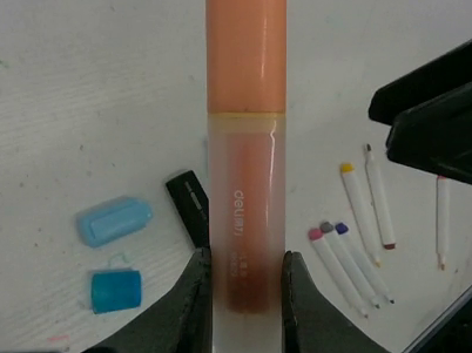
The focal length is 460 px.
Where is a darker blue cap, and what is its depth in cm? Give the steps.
Pixel: (116, 289)
Edge pixels: (92, 293), (141, 290)
Size in pixels = √((141 - 92)² + (293 - 290)²) = 49 px
Actual size ≈ 3.2 cm
Distance from the camera = focal length · actual size / size in pixels = 460 · 3.2 / 49 = 30.0 cm
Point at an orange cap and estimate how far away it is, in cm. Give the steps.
Pixel: (247, 2)
Edge pixels: (207, 43), (285, 43)
Size in pixels = 285 - 207 = 78 px
Actual size ≈ 2.3 cm
Distance from the camera = focal length · actual size / size in pixels = 460 · 2.3 / 78 = 13.6 cm
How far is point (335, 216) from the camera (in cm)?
44.5
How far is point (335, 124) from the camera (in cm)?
45.2
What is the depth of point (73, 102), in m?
0.309
